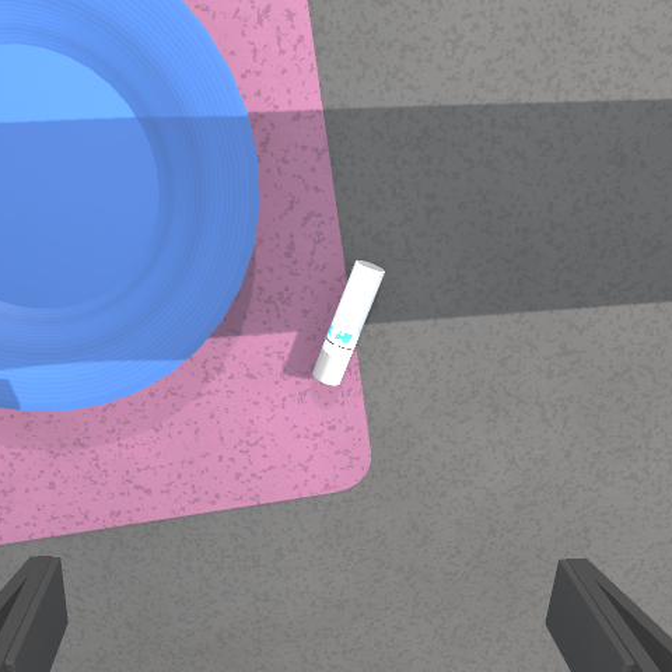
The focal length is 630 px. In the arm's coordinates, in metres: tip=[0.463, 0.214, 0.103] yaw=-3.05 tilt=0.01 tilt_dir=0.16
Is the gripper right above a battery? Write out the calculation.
Battery: at (347, 322)
Spot straight below the gripper: (288, 355)
Gap right in the picture ≈ 0.019 m
Gap up in the picture ≈ 0.015 m
Picture right, in the arm's axes = (cos(yaw), sin(yaw)) = (cos(-3.05), sin(-3.05)) = (-0.996, -0.091)
Picture up, in the arm's axes = (-sin(yaw), cos(yaw)) = (0.091, -0.996)
Move = gap right × picture right + gap up × picture up = 0.019 × (-0.996, -0.091) + 0.015 × (0.091, -0.996) = (-0.018, -0.017) m
Goal = tip + move = (0.463, 0.214) + (-0.018, -0.017) = (0.445, 0.197) m
Distance to move = √((-0.018)² + (-0.017)²) = 0.025 m
Lined up (within 0.02 m)? 0.025 ≥ 0.02, so no
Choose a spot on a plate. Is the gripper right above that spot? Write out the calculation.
Plate: at (11, 186)
Spot straight below the gripper: (288, 355)
Gap right in the picture ≈ -0.091 m
Gap up in the picture ≈ 0.059 m
Picture right, in the arm's axes = (cos(yaw), sin(yaw)) = (cos(-3.05), sin(-3.05)) = (-0.996, -0.091)
Picture up, in the arm's axes = (-sin(yaw), cos(yaw)) = (0.091, -0.996)
Move = gap right × picture right + gap up × picture up = -0.091 × (-0.996, -0.091) + 0.059 × (0.091, -0.996) = (0.096, -0.050) m
Goal = tip + move = (0.463, 0.214) + (0.096, -0.050) = (0.559, 0.164) m
Distance to move = √(0.096² + (-0.050)²) = 0.108 m
Lined up (within 0.02 m)? 0.108 ≥ 0.02, so no
